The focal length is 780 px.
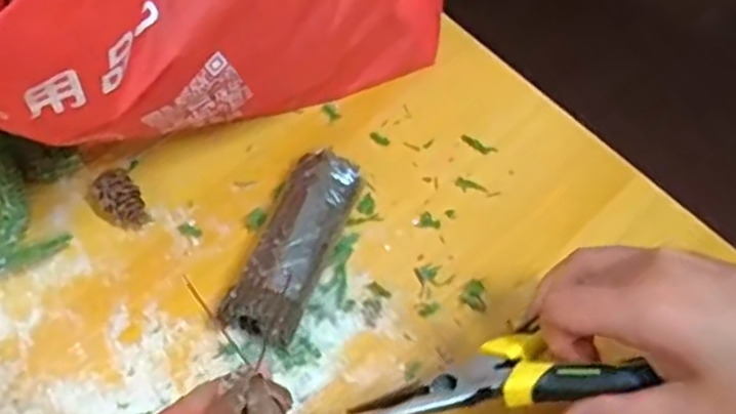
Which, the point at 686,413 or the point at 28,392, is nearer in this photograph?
the point at 686,413

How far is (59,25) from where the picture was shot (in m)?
0.265

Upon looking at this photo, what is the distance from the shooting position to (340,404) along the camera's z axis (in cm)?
38.7

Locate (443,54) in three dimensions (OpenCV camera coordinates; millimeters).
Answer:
(48, -98, 499)

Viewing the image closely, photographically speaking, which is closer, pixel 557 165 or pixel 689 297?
pixel 689 297

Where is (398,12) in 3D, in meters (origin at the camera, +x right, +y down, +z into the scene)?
(0.018, -0.115, 0.460)

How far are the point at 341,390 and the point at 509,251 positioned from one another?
0.407 ft

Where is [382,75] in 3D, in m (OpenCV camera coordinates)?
(0.009, -0.080, 0.471)

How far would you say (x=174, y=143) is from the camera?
18.22 inches

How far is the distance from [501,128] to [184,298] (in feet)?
0.696

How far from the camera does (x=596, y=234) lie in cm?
45.3

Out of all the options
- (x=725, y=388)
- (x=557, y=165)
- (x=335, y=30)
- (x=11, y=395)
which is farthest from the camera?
(x=557, y=165)

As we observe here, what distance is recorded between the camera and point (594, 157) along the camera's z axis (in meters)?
0.471

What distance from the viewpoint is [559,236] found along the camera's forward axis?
447mm

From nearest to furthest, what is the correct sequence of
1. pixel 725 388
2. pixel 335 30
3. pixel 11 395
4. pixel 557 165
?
pixel 725 388, pixel 11 395, pixel 335 30, pixel 557 165

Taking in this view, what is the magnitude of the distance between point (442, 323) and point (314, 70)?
0.510ft

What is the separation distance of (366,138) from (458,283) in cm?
10.4

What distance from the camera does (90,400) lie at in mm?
381

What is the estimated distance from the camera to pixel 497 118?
0.477m

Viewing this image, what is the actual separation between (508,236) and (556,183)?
48 millimetres

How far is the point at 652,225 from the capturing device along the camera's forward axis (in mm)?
453

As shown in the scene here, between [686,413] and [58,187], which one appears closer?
[686,413]

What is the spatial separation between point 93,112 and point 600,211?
290mm
